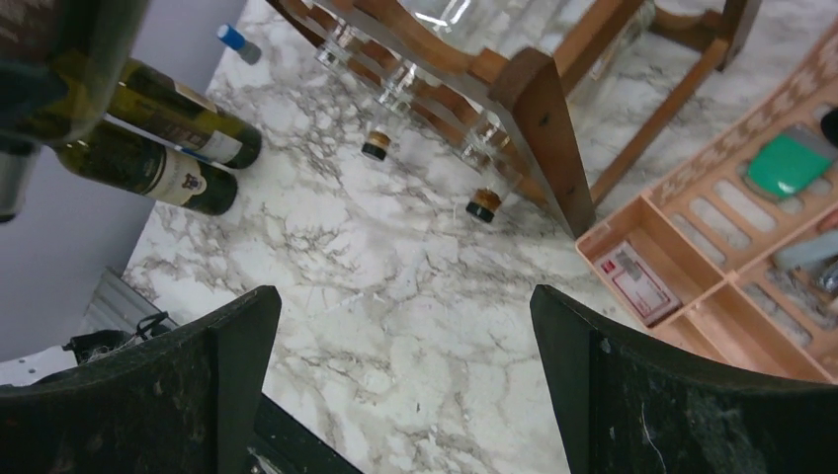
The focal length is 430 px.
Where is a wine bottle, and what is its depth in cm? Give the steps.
Pixel: (118, 158)
Edge pixels: (138, 193), (155, 142)
Apparent span = √((155 - 138)² + (193 - 142)²) = 54 px
Physical span ≈ 6.7 cm
Depth = focal length × physical span / apparent span = 430 × 6.7 / 54 = 53.4 cm
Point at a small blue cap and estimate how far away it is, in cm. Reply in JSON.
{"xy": [231, 37], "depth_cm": 64.6}
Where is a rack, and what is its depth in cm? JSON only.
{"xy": [516, 86], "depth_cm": 18.3}
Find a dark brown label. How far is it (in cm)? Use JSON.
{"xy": [22, 29], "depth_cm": 18.3}
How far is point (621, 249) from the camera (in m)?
0.38
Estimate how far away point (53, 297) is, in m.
0.69
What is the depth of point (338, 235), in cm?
54.4
